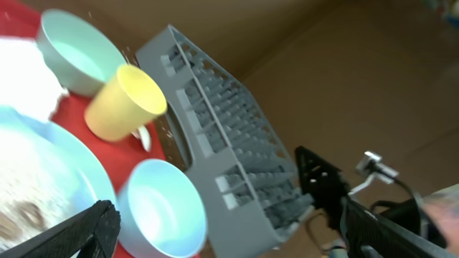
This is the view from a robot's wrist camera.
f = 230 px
<question>Confirm or deny: the yellow cup is wider than 0.03 m. Yes or no?</question>
<answer>yes</answer>
<question>Sanity check: how long is the yellow cup really? [m]</question>
<answer>0.100</answer>
<question>What distance separates the yellow cup from the camera? [m]</question>
<answer>0.260</answer>
